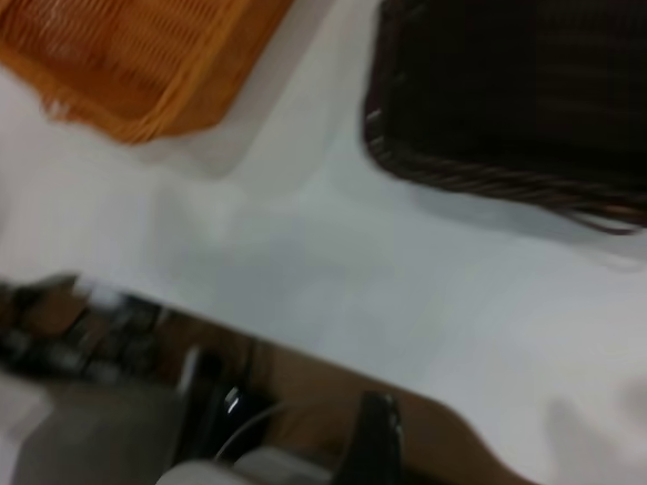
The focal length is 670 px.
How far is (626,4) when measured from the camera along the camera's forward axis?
41.6cm

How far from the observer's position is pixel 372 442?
102mm

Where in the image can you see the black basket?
(534, 82)

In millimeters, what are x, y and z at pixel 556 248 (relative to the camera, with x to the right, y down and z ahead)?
(141, 3, 412)

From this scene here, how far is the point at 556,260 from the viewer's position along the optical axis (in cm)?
41.1

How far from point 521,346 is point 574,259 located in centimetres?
6.1

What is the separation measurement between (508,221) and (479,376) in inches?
3.87

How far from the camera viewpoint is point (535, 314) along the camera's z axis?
0.41 m

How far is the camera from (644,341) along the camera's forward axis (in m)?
0.39

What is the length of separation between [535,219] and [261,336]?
201 mm

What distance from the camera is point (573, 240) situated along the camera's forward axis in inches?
16.12

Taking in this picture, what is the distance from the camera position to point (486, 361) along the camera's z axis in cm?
41.5

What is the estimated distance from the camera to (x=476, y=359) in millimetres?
418

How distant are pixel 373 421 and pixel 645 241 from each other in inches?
13.31

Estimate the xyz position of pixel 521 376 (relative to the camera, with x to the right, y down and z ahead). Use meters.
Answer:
(0.118, 0.081, 0.406)
